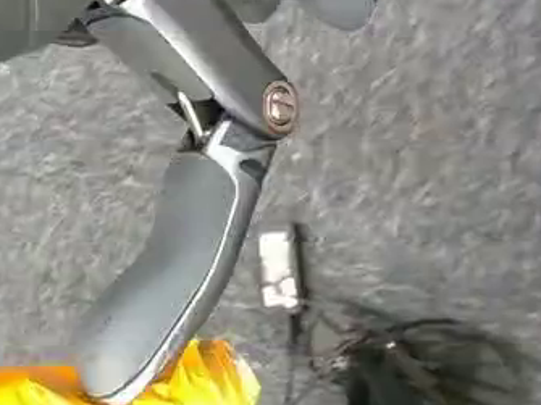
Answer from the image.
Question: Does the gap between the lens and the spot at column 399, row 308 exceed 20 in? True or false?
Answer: true

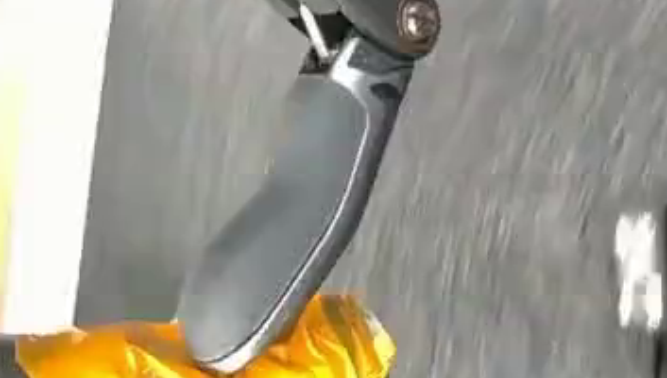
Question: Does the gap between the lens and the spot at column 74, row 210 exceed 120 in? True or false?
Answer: false

